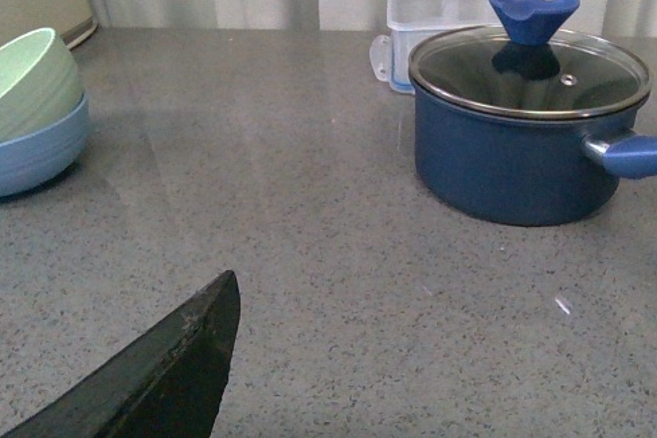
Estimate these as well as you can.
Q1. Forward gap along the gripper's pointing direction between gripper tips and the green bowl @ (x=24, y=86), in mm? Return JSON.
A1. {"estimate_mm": 250}

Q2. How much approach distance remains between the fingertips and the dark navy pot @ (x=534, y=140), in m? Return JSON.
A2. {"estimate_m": 0.208}

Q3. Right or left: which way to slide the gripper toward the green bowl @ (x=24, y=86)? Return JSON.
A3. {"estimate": "left"}

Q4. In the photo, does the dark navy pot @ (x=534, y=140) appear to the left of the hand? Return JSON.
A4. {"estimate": false}

